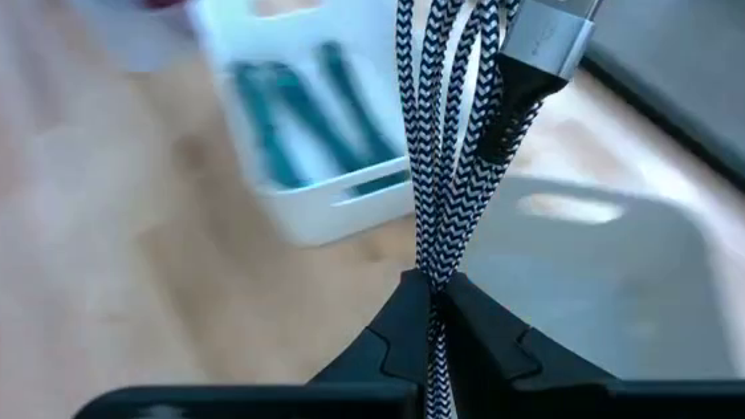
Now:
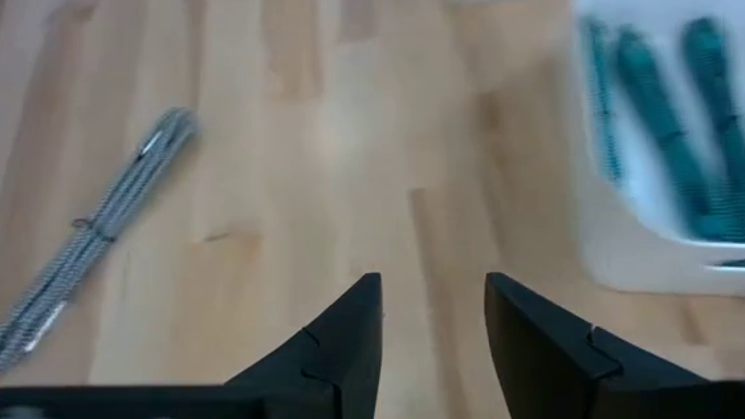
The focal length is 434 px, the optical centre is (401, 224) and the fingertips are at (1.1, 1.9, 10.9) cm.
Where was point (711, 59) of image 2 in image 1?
[337, 68]
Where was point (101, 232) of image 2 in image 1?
out of view
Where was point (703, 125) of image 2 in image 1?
[345, 113]
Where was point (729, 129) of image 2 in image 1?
[361, 111]
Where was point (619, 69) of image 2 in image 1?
[277, 91]
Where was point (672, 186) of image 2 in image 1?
[334, 158]
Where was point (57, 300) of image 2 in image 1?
out of view
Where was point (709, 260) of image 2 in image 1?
[345, 189]
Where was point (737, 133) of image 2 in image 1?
[363, 113]
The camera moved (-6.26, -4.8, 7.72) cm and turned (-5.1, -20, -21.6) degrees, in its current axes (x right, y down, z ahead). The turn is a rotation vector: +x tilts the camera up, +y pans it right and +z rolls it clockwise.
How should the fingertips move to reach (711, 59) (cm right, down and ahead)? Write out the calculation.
Same point in image 1: (337, 68)
Lens distortion: small
With the camera's turn undone = (337, 68) rotated by (5.1, 20, 21.6) degrees = (562, 33)
Shift in x = 562 - 711 = -149 px
Pixels from centre = 562 - 401 = 161 px
Depth = (focal length * move right - pixels from centre * move ahead) / shift = (434 * (-6.26) - 161 * 7.72) / (-149) = (-2716.84 - 1242.92) / (-149) = -3959.76 / (-149) = 26.6 cm
Right of the camera ~ 19.2 cm
Down from the camera ~ -10.3 cm
Offset = (right, down, depth) - fingertips = (19.2, -10.3, 26.6) - (1.1, 1.9, 10.9) = (18.1, -12.2, 15.7) cm
Between the fingers? no
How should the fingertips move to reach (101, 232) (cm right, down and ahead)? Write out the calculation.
Same point in image 1: out of view, so can't triangulate
Estimated depth ~ 24.2 cm
Right of the camera ~ -17.0 cm
Down from the camera ~ 0.5 cm
Offset = (right, down, depth) - fingertips = (-17.0, 0.5, 24.2) - (1.1, 1.9, 10.9) = (-18.1, -1.4, 13.3) cm
Between the fingers? no
